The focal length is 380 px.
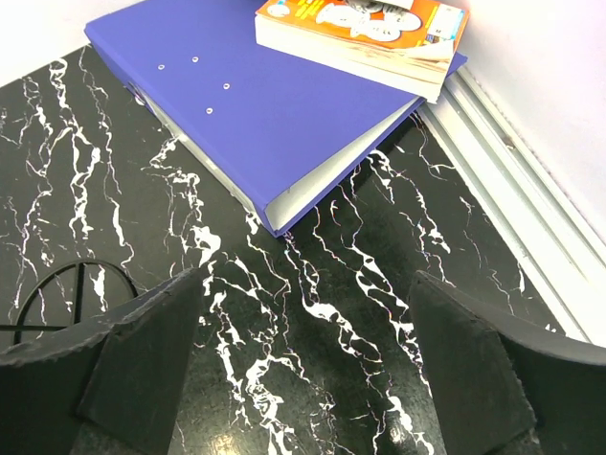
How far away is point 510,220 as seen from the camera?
1.140ft

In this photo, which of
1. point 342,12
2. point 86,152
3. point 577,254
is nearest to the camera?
point 577,254

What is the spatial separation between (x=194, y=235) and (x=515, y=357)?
1.181 ft

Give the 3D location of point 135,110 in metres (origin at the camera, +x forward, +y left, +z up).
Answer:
(0.467, 0.209, 0.146)

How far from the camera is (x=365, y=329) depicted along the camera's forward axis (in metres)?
0.335

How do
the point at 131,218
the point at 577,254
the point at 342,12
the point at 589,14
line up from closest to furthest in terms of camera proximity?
the point at 589,14
the point at 577,254
the point at 342,12
the point at 131,218

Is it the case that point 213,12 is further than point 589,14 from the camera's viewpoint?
Yes

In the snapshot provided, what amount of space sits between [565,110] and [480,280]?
175 millimetres

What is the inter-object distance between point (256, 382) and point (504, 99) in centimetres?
39.2

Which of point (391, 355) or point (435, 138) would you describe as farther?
point (435, 138)

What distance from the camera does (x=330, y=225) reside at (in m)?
0.372

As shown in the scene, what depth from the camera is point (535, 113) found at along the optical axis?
14.69 inches

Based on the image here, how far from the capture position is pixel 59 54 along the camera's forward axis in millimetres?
521

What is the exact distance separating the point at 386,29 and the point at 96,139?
362 millimetres

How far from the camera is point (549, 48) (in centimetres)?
32.5

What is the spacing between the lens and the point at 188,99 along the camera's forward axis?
36.2 centimetres

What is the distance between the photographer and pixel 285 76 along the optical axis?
37.4cm

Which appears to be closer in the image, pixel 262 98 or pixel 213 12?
pixel 262 98

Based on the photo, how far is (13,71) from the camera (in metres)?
0.516

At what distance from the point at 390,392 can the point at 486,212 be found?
0.186 metres

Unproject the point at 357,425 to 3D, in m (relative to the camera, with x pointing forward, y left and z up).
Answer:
(0.312, -0.046, -0.167)

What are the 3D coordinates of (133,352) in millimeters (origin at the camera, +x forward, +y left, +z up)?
(92, 42, -31)

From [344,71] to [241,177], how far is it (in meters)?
0.160
